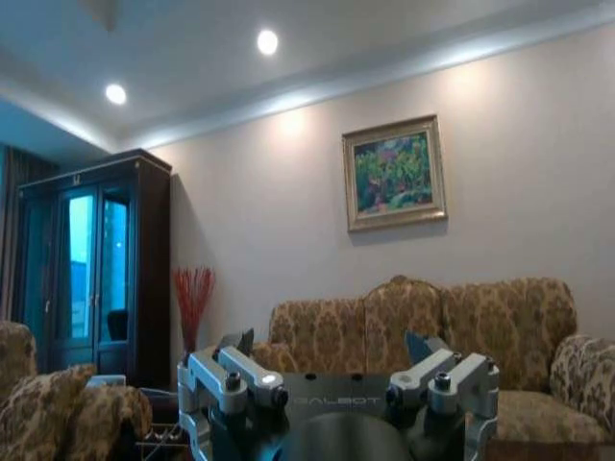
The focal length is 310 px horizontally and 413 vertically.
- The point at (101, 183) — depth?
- approximately 2.9 meters
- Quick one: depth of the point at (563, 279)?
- approximately 2.2 meters
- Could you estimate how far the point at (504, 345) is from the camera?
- approximately 1.9 meters
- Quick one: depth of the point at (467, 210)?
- approximately 2.4 meters
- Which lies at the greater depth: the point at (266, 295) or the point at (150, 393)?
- the point at (266, 295)
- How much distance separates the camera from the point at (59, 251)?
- approximately 3.0 meters
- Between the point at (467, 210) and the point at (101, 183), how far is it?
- approximately 3.2 meters
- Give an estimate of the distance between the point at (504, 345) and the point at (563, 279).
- approximately 0.7 meters
